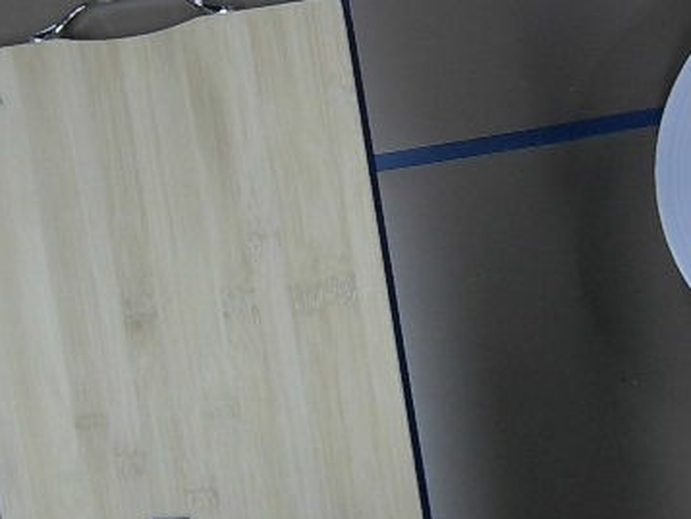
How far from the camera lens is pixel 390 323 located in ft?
1.672

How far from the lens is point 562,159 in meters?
0.502

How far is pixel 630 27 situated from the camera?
1.612 feet

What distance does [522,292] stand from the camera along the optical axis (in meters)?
0.511

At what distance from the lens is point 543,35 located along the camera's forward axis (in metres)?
0.495

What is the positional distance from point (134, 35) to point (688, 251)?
33.0 cm

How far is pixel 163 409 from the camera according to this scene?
1.714 ft

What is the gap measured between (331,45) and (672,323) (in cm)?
25.1

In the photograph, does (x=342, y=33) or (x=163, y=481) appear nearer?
(x=342, y=33)

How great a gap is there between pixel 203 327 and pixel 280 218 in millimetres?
76

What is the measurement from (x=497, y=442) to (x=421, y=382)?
0.056 metres

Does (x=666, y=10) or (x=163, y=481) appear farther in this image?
(x=163, y=481)

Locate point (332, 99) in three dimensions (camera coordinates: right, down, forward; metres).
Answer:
(-0.007, -0.090, 0.497)

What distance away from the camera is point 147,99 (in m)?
0.507

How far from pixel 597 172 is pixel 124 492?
12.91 inches

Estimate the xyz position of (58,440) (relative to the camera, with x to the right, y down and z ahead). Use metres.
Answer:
(-0.165, 0.104, 0.530)

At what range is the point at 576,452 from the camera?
0.519m

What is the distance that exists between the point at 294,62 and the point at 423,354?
182 millimetres

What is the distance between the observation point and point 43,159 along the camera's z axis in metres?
0.515

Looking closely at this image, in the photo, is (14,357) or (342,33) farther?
(14,357)

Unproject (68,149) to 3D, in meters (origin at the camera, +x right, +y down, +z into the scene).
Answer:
(-0.156, -0.063, 0.513)
